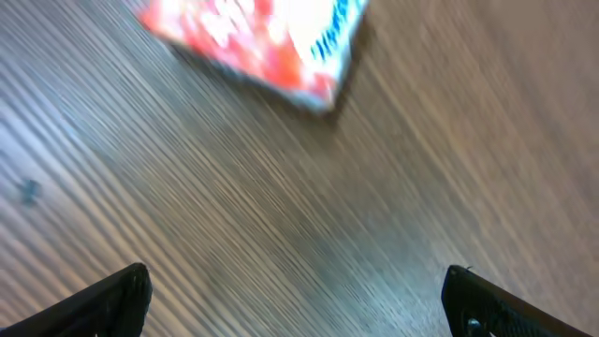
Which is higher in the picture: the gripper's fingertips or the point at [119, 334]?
the gripper's fingertips

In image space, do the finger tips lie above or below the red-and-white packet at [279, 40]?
below

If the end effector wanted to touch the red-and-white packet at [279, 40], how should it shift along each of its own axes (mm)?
left by 6 mm, up by 68 mm, forward by 38 mm

